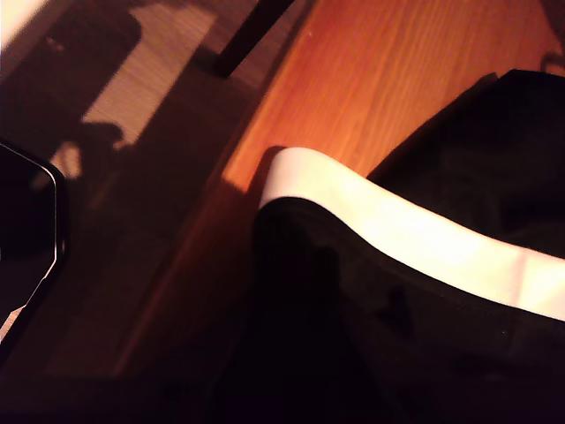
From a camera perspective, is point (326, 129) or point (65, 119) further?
point (326, 129)

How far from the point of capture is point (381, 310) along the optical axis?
178 mm

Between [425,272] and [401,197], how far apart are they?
0.038 m

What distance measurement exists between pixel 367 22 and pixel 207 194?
12.3 centimetres

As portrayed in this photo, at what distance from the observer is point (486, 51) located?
0.249 m

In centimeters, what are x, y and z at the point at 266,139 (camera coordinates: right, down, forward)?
(-0.9, -3.0, 16.2)

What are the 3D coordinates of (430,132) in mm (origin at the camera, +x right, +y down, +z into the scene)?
(74, -42, 211)

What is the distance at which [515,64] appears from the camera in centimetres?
26.5

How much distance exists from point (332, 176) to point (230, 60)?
60 millimetres

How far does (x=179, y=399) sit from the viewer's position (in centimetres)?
6.6

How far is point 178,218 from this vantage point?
14.3 centimetres

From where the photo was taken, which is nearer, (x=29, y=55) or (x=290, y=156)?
(x=29, y=55)

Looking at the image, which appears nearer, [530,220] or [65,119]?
[65,119]

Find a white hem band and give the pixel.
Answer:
(414,234)

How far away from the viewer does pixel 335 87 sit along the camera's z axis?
0.602 feet

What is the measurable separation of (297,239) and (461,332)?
0.099 m

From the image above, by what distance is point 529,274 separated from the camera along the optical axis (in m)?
0.209

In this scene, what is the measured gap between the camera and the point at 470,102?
22.9 cm
